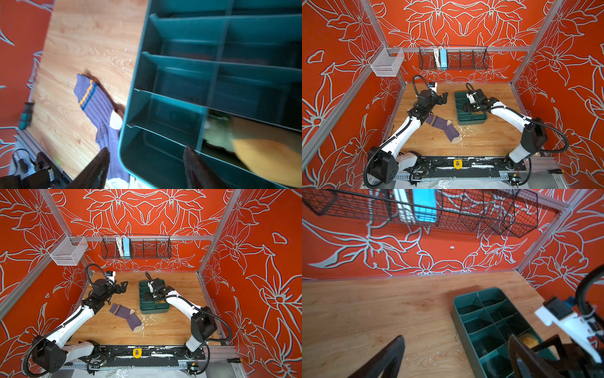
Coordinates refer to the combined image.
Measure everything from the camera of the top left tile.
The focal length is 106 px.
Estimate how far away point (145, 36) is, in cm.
17.9
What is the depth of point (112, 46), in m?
0.30
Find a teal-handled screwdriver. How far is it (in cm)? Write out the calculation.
Location: (26, 114)
Edges: (23, 129), (28, 102)
Size in pixels = √((28 − 23)² + (129 − 102)²) = 27 px
Physical size ≈ 11.2 cm
Depth = focal length × physical size / size in pixels = 106 × 11.2 / 27 = 44.0 cm
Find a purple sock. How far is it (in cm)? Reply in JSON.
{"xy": [96, 105], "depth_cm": 30.2}
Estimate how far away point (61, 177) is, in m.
0.35
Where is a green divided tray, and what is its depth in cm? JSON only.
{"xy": [130, 106], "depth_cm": 18.0}
